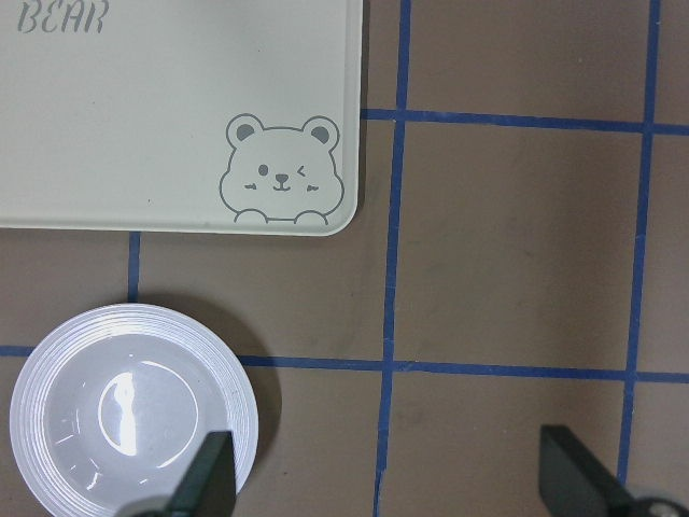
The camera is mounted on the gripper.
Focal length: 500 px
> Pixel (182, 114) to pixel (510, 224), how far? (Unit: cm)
Around 32.7 cm
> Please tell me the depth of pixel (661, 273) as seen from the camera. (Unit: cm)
Around 48.2 cm
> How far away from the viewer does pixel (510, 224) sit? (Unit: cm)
Around 47.7 cm
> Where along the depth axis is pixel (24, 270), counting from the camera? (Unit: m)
Around 0.471 m
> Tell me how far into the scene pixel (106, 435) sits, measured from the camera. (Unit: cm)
Around 47.0 cm
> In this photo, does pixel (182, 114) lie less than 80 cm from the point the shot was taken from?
Yes
